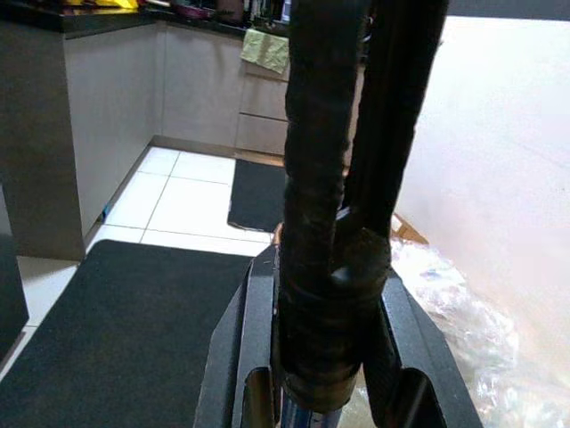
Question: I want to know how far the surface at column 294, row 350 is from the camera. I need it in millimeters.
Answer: Around 78 mm.

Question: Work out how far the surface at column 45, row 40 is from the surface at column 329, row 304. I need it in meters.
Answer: 1.230 m or so.

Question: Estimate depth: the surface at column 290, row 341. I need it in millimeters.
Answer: 77 mm, roughly.

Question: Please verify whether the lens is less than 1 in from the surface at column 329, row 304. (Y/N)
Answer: N

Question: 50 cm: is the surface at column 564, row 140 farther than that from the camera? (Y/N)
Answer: Y

